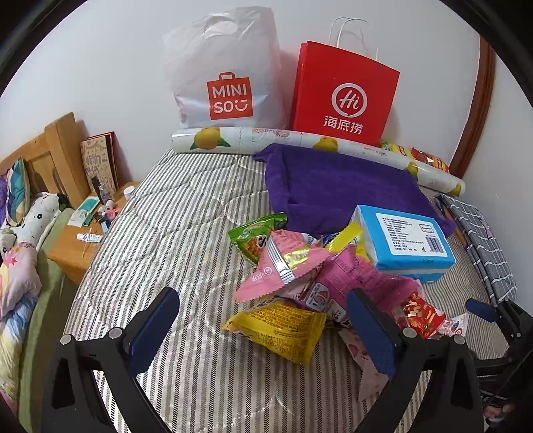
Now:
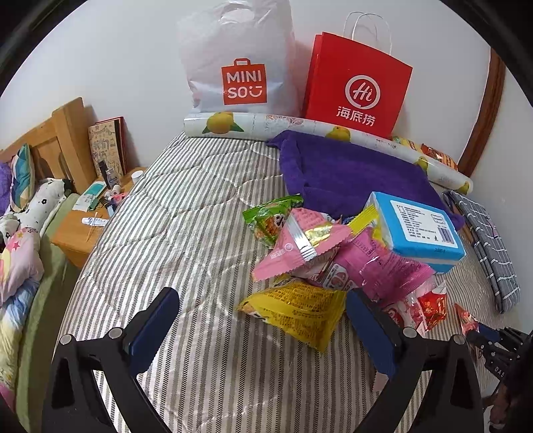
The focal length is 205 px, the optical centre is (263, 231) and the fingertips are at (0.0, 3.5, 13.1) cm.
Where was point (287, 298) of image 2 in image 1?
[268, 319]
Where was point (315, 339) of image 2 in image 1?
[298, 356]
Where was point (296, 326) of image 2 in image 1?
[279, 344]
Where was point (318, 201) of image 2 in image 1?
[304, 216]
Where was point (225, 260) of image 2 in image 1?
[211, 280]
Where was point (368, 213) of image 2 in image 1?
[351, 230]
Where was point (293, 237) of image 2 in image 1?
[273, 260]
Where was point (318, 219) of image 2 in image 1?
[297, 242]
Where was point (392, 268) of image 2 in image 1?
[374, 286]
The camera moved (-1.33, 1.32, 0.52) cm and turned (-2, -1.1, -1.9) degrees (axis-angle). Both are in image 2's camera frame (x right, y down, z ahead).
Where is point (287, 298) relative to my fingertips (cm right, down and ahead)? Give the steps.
Match in image 1: (268, 319)
Lens distortion: small
With the camera's turn undone = (268, 319) rotated by (2, 1.1, 1.9) degrees = (269, 311)
Shift in x = 269 − 287 = -18 px
Pixels from centre = 269 − 263 = 6 px
Depth = (focal length × move right − pixels from centre × move ahead) / shift = (205 × (-1.33) − 6 × 0.52) / (-18) = (-272.65 − 3.12) / (-18) = -275.77 / (-18) = 15.3 cm
Right of the camera ≈ 1.9 cm
Down from the camera ≈ 5.2 cm
Offset = (right, down, depth) − fingertips = (1.9, 5.2, 15.3) − (0.0, 3.5, 13.1) = (1.9, 1.7, 2.2) cm
Would the fingertips close on that exact spot? no
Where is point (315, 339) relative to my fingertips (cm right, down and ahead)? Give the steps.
Match in image 1: (298, 356)
Lens distortion: too large to triangulate
Depth ≈ 14.2 cm
Right of the camera ≈ 4.2 cm
Down from the camera ≈ 8.5 cm
Offset = (right, down, depth) − fingertips = (4.2, 8.5, 14.2) − (0.0, 3.5, 13.1) = (4.2, 5.0, 1.1) cm
Would the fingertips close on that exact spot? no
